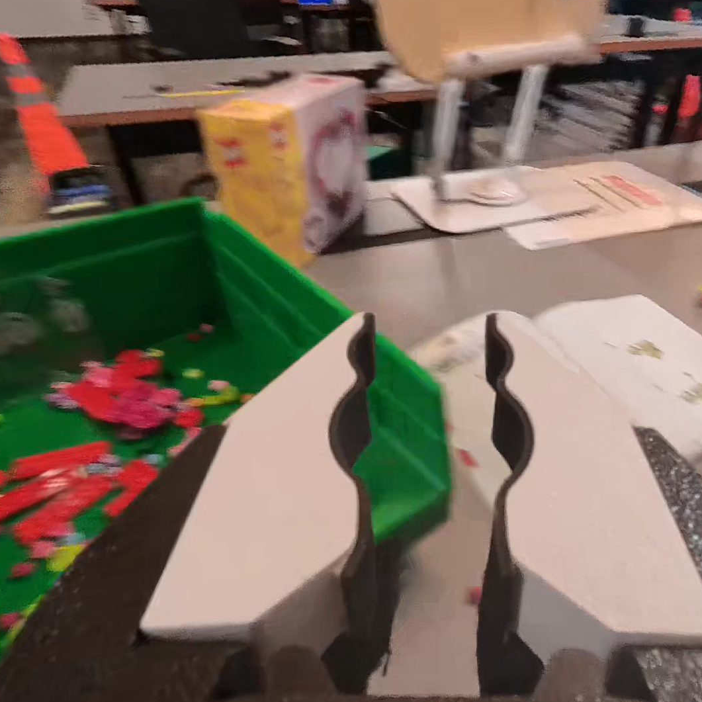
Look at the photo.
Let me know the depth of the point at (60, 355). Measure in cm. Estimated at 41.1 cm.
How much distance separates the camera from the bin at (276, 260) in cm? Depth: 33.3 cm.
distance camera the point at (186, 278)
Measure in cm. Looks like 43.9 cm.
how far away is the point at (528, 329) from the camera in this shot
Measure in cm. 42.3 cm.
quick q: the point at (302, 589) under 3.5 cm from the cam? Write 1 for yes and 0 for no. 0
